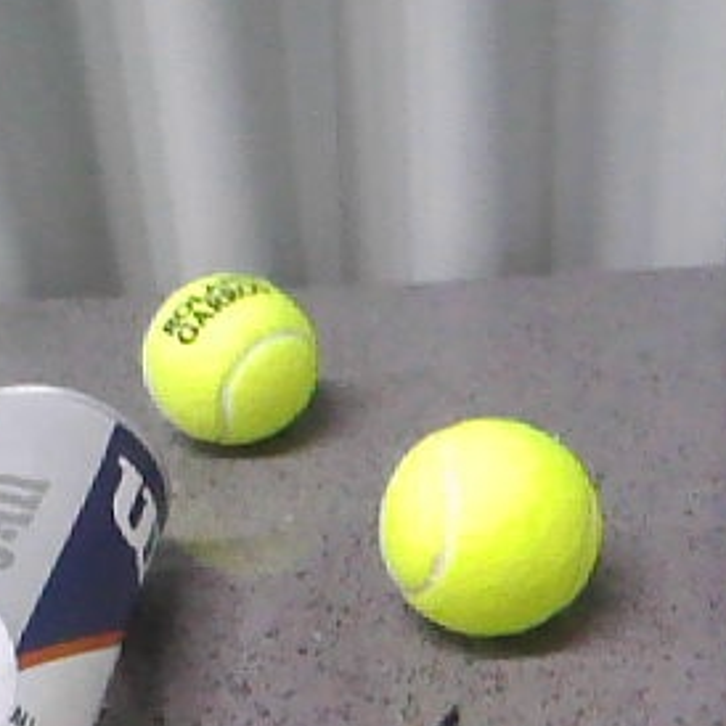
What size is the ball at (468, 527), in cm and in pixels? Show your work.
True size ≈ 6.5 cm
Opposite edges: (380, 527), (602, 527)
Apparent size = 602 − 380 = 222 px
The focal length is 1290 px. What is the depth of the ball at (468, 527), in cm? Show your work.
Depth = focal length × true size ÷ apparent size = 1290 × 6.5 ÷ 222 = 37.8 cm
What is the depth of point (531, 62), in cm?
63.1
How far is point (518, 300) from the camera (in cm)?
63.7
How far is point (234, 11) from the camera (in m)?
0.609
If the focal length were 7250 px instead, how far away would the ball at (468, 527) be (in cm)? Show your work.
Depth = focal length × true size ÷ apparent size = 7250 × 6.5 ÷ 222 = 212.3 cm
